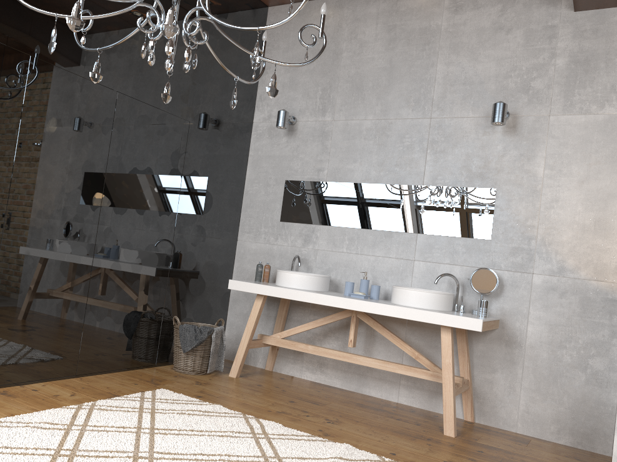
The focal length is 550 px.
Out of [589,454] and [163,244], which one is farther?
[163,244]

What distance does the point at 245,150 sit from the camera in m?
5.18

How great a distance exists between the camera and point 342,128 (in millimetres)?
4769

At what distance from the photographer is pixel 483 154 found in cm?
415

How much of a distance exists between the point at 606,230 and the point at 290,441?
2.47 metres

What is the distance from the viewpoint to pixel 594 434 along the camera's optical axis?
11.8 feet

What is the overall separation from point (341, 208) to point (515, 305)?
158cm

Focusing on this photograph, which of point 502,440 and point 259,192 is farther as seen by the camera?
point 259,192

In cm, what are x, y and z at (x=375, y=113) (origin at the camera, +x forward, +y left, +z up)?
(463, -56, 98)

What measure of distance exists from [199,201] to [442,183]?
6.59 ft

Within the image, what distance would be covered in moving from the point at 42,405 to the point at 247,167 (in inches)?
118

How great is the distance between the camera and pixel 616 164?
12.2 feet

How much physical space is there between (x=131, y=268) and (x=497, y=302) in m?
2.68

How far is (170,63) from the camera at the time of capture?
276cm

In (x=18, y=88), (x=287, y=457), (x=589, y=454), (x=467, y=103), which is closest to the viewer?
(x=287, y=457)

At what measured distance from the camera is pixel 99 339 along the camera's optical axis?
154 inches

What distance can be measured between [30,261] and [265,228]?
212 cm

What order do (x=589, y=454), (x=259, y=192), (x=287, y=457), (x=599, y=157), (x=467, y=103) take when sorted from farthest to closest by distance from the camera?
(x=259, y=192) → (x=467, y=103) → (x=599, y=157) → (x=589, y=454) → (x=287, y=457)

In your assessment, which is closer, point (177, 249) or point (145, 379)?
point (145, 379)

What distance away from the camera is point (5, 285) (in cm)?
328

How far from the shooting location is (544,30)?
13.2 ft

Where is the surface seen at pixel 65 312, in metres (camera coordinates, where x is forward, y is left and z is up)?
(3.65, 1.61, -0.54)

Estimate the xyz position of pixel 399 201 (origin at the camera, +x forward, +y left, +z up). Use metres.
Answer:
(4.43, -0.73, 0.24)
